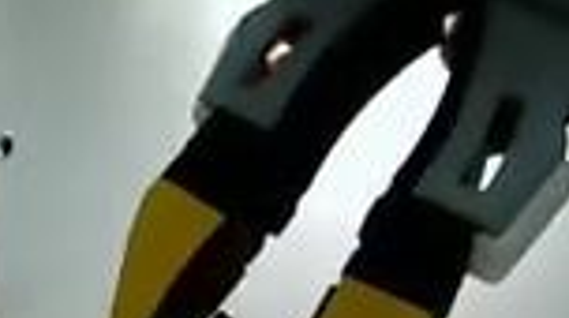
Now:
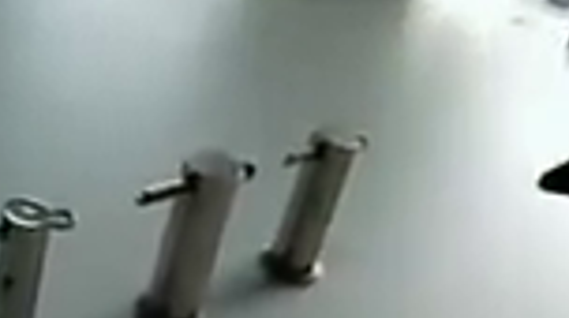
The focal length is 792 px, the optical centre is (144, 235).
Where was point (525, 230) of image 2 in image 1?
hidden
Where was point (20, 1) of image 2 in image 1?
out of view
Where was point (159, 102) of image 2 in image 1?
out of view
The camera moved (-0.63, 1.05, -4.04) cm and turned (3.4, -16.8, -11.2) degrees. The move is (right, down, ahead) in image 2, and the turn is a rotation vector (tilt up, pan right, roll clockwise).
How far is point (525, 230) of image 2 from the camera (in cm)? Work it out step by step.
Match in image 1: hidden, so can't triangulate
Estimated depth ≈ 42.1 cm
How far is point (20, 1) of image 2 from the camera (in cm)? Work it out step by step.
Match in image 1: out of view, so can't triangulate
Estimated depth ≈ 54.2 cm
